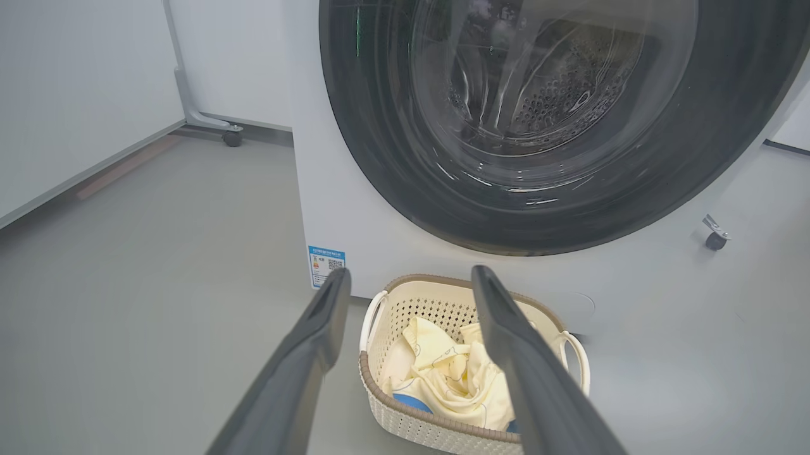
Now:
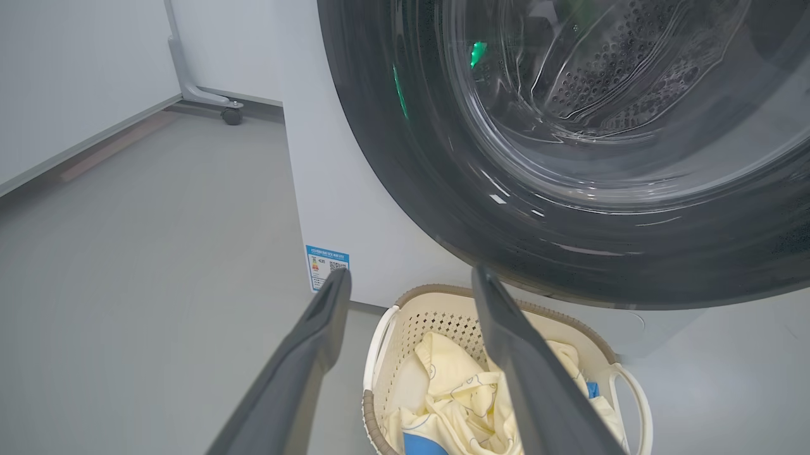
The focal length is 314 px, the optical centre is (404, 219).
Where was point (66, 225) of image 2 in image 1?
[85, 237]
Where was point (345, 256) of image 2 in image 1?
[342, 254]
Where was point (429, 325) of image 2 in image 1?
[414, 310]
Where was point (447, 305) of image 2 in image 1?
[429, 292]
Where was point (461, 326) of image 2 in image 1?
[440, 310]
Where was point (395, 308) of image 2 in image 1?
[383, 293]
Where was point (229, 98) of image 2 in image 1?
[229, 123]
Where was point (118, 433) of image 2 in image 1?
[147, 410]
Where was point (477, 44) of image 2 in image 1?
[439, 85]
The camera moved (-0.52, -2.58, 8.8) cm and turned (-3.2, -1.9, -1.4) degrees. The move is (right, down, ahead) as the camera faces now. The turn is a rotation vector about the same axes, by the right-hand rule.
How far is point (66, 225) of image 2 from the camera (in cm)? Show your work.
In image 1: (85, 237)
Lens distortion: too large to triangulate
Depth ≈ 58.1 cm
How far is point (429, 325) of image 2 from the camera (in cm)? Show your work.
In image 1: (414, 310)
Lens distortion: small
With the camera's turn undone = (414, 310) rotated by (3.2, 1.9, 1.4) degrees = (422, 292)
Shift in y = 292 − 325 = -33 px
Pixels from centre = 292 − 219 = 73 px
Depth = (focal length × move down − pixels from centre × move ahead) ÷ shift = (314 × (-2.58) − 73 × 8.8) ÷ (-33) = (-810.12 − 642.4) ÷ (-33) = -1452.52 ÷ (-33) = 44.0 cm
